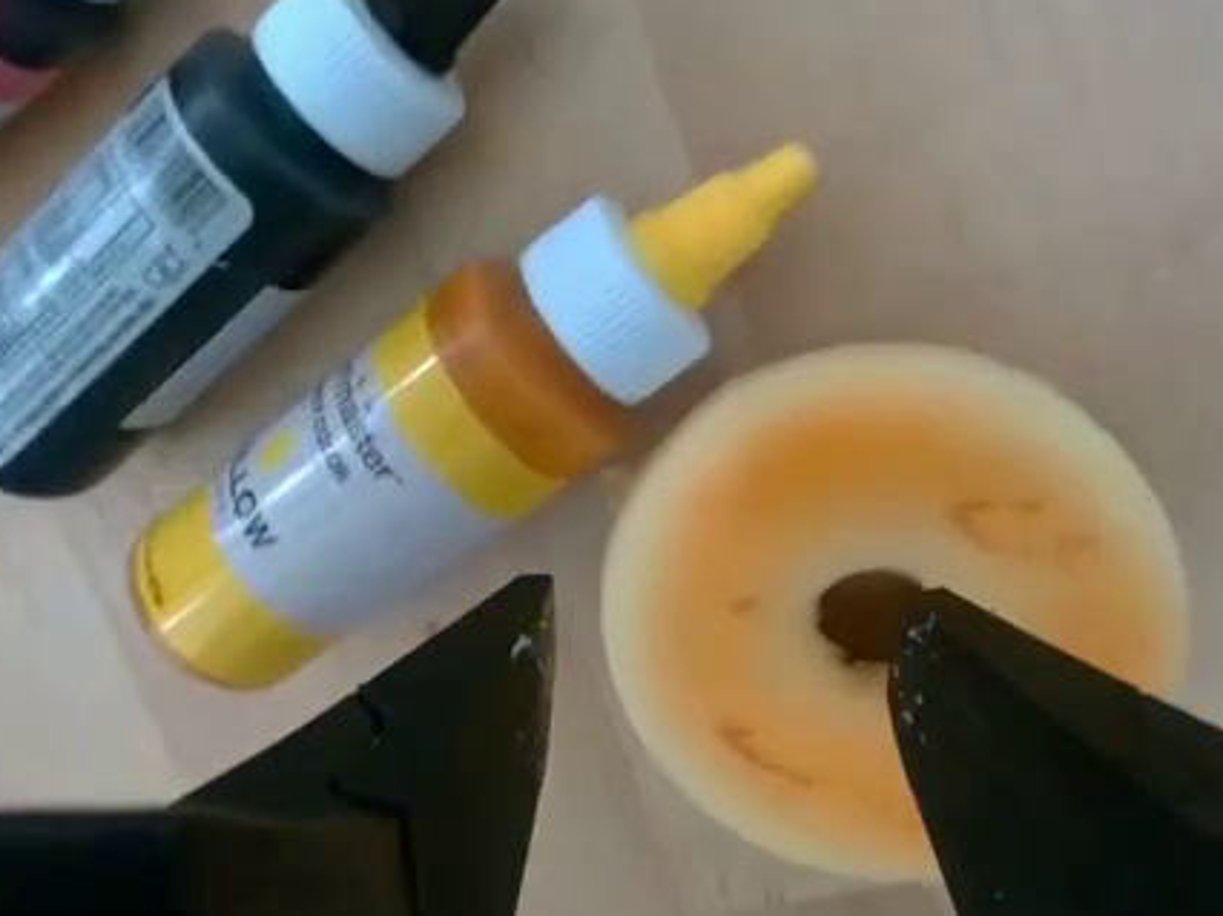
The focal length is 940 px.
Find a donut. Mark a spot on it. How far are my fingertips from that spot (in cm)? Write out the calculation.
Where the fingertips would meet: pixel (732, 614), depth: about 10.9 cm
Donut: pixel (885, 472), depth: about 12.3 cm
Forward = object depth - fingertip depth = 12.3 - 10.9 = 1.4 cm
Right of the fingertips: about 2.2 cm
Down from the fingertips: about -1.6 cm
Total distance = sqrt(forward^2 + right^2 + down^2) = sqrt(1.4^2 + 2.2^2 + (-1.6)^2) = 3.1 cm
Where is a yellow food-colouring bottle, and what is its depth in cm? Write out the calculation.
Pixel: (432, 443)
Edges: (173, 654), (801, 147)
Span in pixels = sqrt((801 - 173)^2 + (654 - 147)^2) = 807 px
True span: about 11.9 cm
Depth = focal length * true span / span in pixels = 940 * 11.9 / 807 = 13.9 cm
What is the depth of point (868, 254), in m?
0.142
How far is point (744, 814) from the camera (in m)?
0.135
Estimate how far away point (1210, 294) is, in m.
0.135
